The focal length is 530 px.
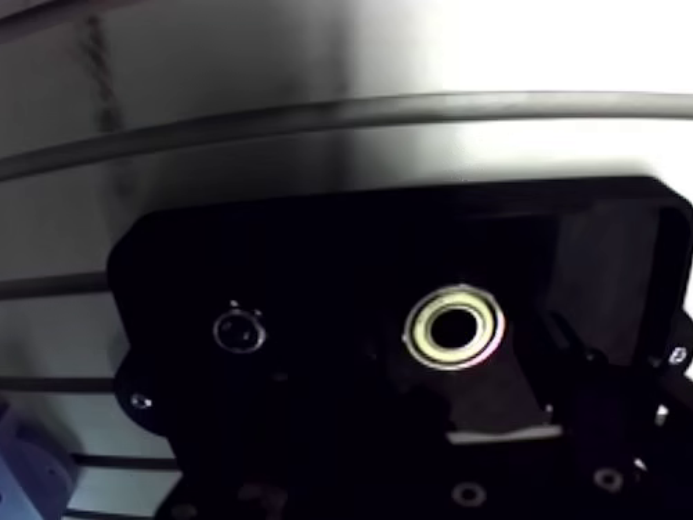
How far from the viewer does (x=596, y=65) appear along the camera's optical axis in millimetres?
147

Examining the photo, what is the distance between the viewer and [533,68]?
0.149m

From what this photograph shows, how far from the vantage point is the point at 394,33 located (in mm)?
146

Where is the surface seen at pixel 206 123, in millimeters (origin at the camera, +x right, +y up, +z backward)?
(-45, 44, -163)

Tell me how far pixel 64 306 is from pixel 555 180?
0.189 metres

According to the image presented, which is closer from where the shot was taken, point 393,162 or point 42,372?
point 393,162

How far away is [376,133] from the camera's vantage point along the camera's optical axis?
160mm

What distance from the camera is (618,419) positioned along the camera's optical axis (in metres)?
0.100

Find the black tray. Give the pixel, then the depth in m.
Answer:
(187, 263), 0.171 m

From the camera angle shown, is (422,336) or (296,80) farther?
(422,336)

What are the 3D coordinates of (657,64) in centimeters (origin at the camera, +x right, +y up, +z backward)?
(10.3, 6.5, -14.5)

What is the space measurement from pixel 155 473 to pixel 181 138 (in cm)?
16.5

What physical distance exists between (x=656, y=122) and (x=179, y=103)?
15.8 centimetres

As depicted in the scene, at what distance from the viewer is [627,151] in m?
0.160

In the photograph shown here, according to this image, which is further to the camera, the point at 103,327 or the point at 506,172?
the point at 103,327

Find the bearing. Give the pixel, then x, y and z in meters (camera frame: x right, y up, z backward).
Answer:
(454, 329), at (0.037, -0.024, -0.178)

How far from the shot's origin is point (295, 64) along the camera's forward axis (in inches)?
5.91

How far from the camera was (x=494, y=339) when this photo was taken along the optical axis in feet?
0.579

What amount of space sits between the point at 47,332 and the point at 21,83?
0.103 meters
